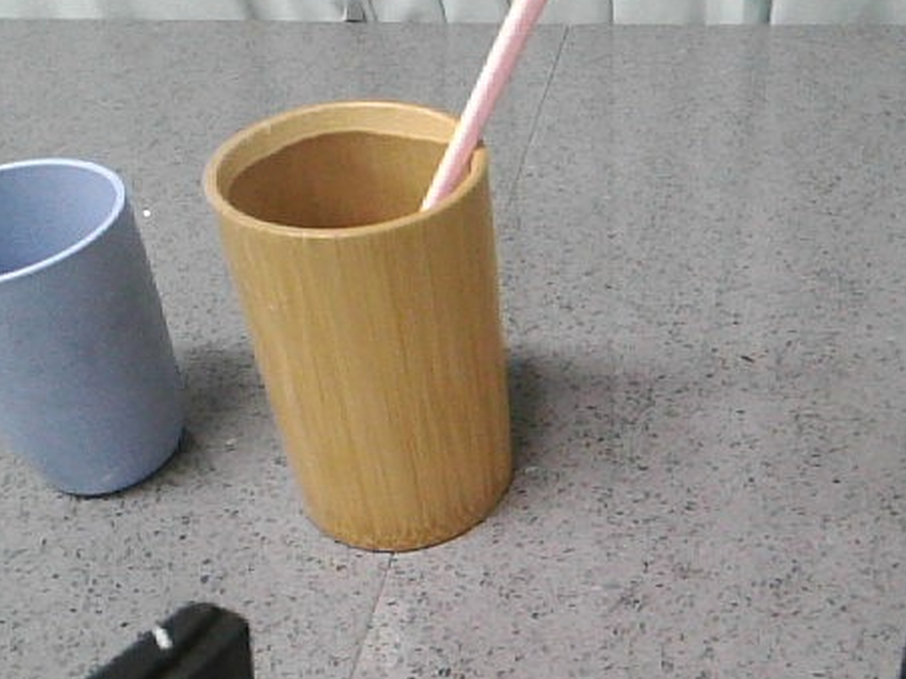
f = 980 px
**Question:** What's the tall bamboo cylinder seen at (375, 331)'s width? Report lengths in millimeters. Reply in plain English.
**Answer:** Measured across, the tall bamboo cylinder seen at (375, 331) comes to 76 millimeters.

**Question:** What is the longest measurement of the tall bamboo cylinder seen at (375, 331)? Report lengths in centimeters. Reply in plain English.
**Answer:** In real life, the tall bamboo cylinder seen at (375, 331) is about 15.0 centimeters long.

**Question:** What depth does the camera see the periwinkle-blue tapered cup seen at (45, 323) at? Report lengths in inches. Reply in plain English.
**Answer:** The distance between the lens and the periwinkle-blue tapered cup seen at (45, 323) is 12.2 inches.

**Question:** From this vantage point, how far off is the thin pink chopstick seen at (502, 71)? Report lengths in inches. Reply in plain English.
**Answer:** The distance from the camera to the thin pink chopstick seen at (502, 71) is 11.2 inches.

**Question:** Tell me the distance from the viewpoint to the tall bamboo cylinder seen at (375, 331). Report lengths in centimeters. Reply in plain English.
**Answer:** The camera sees the tall bamboo cylinder seen at (375, 331) at a depth of 28.3 centimeters.

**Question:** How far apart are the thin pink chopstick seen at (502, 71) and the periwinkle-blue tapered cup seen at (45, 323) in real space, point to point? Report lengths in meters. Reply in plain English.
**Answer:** The Euclidean distance from the thin pink chopstick seen at (502, 71) to the periwinkle-blue tapered cup seen at (45, 323) measures 0.162 meters.

